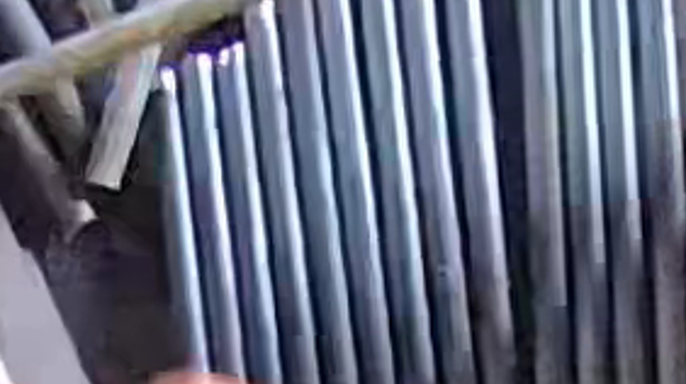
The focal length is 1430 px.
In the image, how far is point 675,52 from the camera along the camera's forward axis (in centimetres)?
48.9

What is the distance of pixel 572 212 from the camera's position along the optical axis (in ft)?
1.59

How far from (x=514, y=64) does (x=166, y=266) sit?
13.6cm

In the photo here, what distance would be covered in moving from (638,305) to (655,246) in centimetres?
2.0

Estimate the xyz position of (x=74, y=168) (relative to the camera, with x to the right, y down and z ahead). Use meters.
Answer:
(-0.091, -0.008, 0.481)

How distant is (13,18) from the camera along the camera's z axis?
0.48 metres

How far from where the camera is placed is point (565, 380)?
19.02 inches

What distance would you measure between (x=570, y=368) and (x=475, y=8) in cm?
12.4

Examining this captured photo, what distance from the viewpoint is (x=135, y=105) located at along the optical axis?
484mm

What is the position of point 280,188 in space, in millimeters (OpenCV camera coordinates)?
(-21, -1, 487)

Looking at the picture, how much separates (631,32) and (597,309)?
9.3 centimetres

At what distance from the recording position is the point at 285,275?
486 mm

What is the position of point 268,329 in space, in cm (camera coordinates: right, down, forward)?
(-2.5, 4.7, 48.5)

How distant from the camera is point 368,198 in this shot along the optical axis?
48.8 cm

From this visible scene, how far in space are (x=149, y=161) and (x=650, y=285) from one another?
17.1 centimetres

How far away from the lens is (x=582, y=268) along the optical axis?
48.4cm

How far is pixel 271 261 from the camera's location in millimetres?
486

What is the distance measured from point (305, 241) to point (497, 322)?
6.9cm
